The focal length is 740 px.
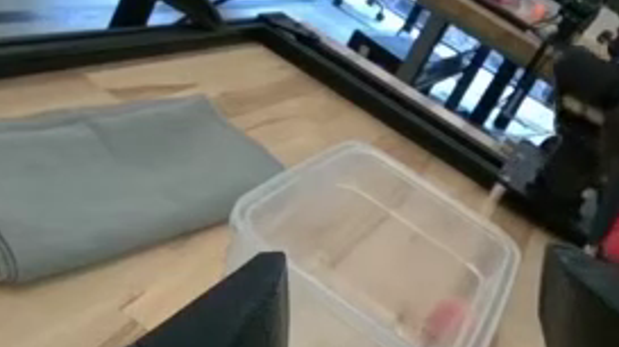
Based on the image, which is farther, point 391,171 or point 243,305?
point 391,171

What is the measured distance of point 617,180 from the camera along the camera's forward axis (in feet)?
1.35

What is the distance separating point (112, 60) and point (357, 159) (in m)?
0.26

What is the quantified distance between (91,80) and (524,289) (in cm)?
37.4

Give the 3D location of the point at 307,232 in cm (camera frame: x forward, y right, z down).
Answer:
(48.3, -0.1, 3.8)

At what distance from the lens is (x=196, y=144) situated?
0.51 m

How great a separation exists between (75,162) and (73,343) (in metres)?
0.13

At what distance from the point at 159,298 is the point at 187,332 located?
0.31m

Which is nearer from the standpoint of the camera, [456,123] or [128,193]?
[128,193]

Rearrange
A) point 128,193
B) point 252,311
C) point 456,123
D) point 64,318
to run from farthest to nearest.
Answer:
1. point 456,123
2. point 128,193
3. point 64,318
4. point 252,311

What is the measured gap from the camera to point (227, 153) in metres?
0.51

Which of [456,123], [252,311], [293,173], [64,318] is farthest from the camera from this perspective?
[456,123]

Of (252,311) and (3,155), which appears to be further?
(3,155)

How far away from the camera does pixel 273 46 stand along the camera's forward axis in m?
0.82

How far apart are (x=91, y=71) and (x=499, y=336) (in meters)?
0.36

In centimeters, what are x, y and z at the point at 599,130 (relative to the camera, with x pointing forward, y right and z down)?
(45.9, 18.5, -2.7)

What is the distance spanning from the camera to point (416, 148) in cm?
76.0

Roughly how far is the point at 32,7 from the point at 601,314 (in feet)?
9.36

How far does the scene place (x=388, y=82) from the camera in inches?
33.16

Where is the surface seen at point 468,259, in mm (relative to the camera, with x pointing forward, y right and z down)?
(434, 95, 51)

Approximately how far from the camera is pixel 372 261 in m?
0.47

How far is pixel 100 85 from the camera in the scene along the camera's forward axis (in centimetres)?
54.4

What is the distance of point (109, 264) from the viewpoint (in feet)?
1.25
